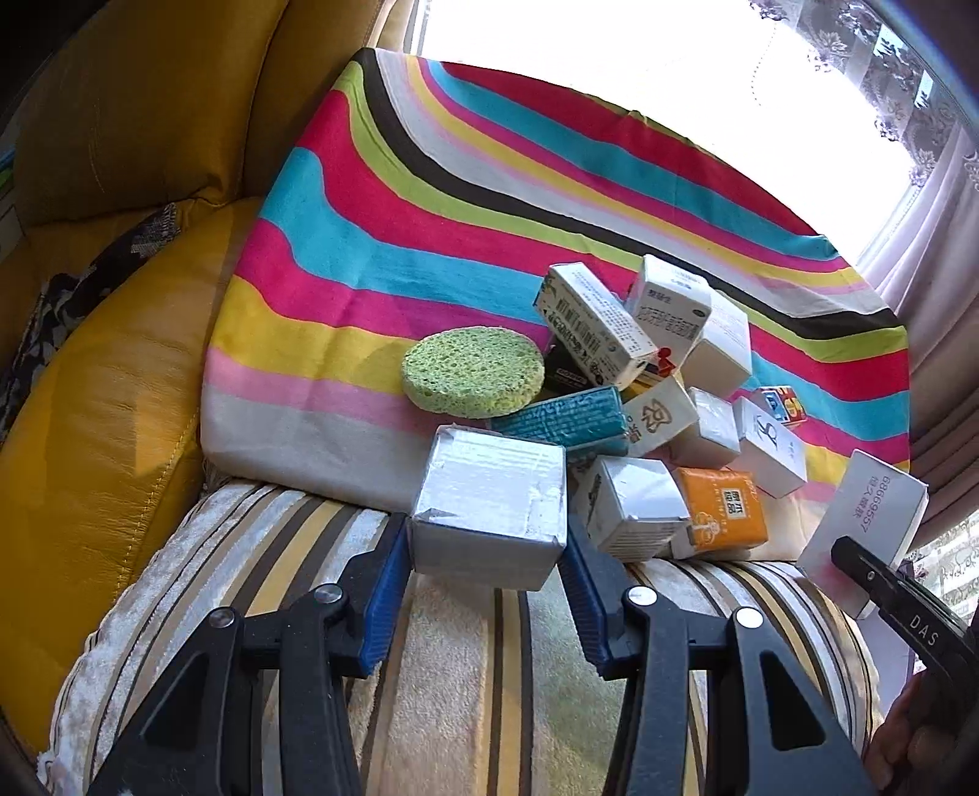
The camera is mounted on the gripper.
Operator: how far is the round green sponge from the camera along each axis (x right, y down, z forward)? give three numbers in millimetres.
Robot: (-4, -27, 194)
